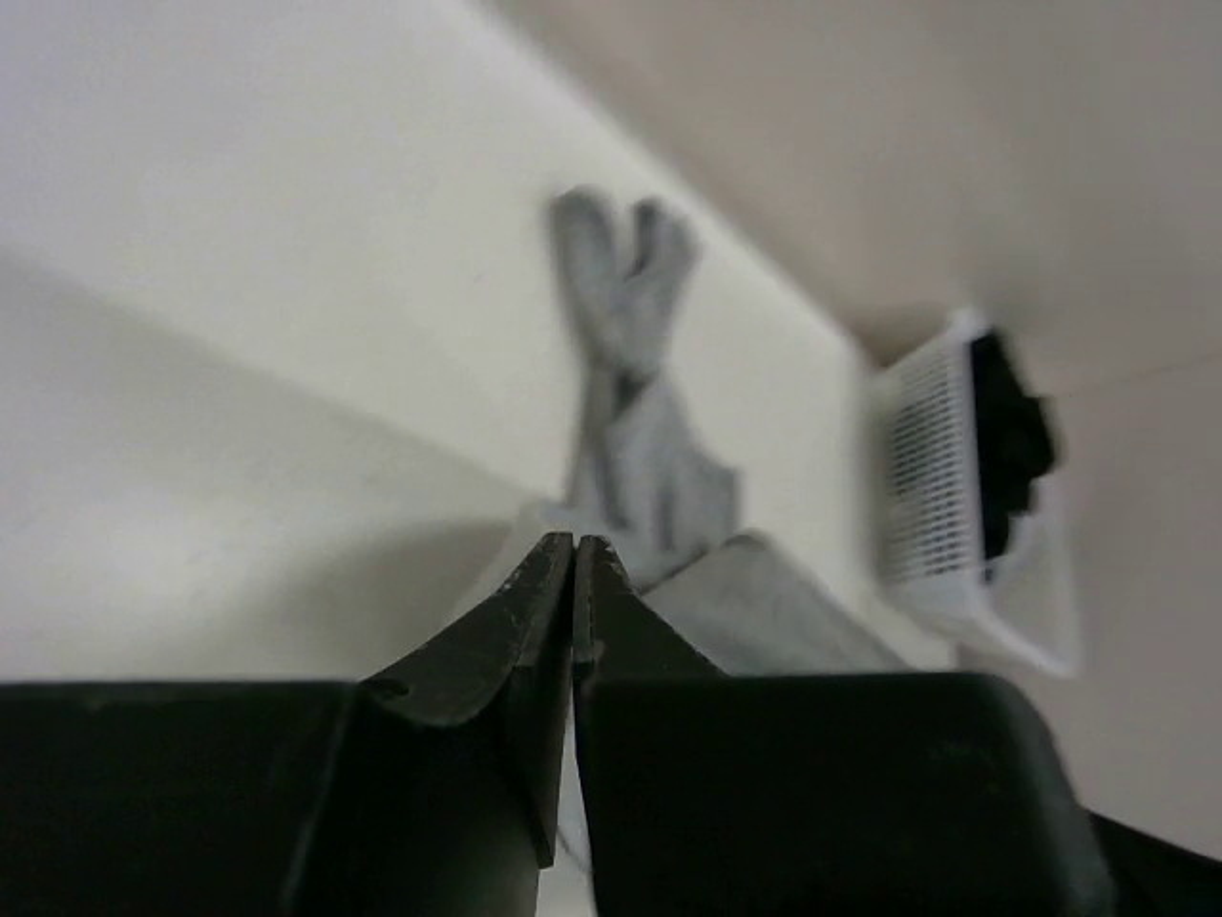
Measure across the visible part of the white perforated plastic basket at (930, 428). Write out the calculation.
Actual span ≈ 31.7 cm
Edges: (940, 335), (990, 650)
Apparent span = sqrt((990 - 940)^2 + (650 - 335)^2) = 319 px
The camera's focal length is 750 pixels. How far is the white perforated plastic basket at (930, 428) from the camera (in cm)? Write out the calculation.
Distance from the camera = focal length * actual span / apparent span = 750 * 31.7 / 319 = 74.5 cm
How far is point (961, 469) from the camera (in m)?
0.69
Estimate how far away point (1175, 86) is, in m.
0.52
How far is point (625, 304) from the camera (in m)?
0.60
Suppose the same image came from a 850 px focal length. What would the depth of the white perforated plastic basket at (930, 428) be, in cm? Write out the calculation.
Distance from the camera = focal length * actual span / apparent span = 850 * 31.7 / 319 = 84.5 cm
